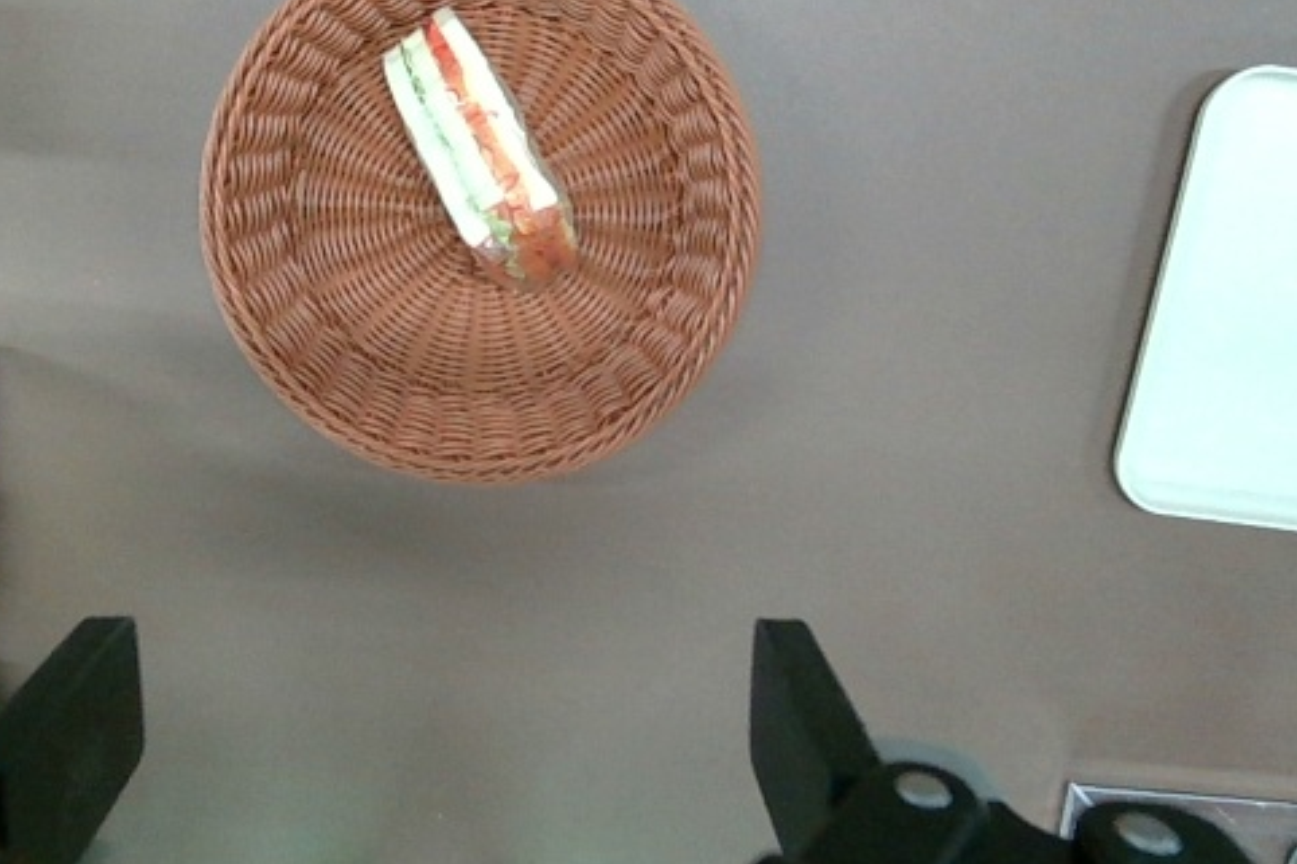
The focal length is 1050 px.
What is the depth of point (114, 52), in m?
0.59
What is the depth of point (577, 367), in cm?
60.0
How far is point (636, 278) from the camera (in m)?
0.59
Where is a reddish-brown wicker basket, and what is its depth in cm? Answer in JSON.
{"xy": [437, 370], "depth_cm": 60.4}
